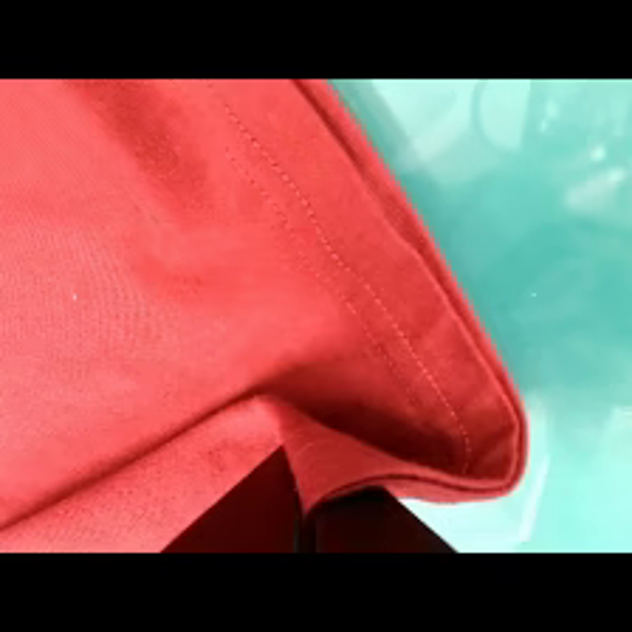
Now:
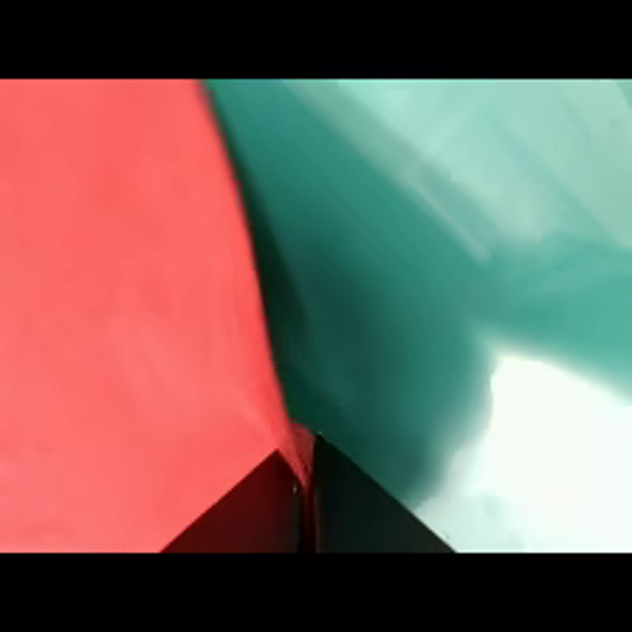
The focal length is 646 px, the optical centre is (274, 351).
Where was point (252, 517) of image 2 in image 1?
on the gripper
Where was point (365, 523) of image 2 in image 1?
on the gripper
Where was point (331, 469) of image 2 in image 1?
on the gripper
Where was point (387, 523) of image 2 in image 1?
on the gripper
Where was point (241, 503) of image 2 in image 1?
on the gripper
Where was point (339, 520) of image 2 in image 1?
on the gripper
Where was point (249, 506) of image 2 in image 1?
on the gripper
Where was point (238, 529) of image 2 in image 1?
on the gripper
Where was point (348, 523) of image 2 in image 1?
on the gripper
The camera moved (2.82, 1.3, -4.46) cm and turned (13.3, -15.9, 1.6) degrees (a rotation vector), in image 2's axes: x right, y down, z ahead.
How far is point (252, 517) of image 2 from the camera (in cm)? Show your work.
Same point in image 1: it moves with the camera, so can't triangulate
Depth ≈ 11.7 cm
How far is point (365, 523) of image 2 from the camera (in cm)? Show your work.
Same point in image 1: it moves with the camera, so can't triangulate
Depth ≈ 11.3 cm
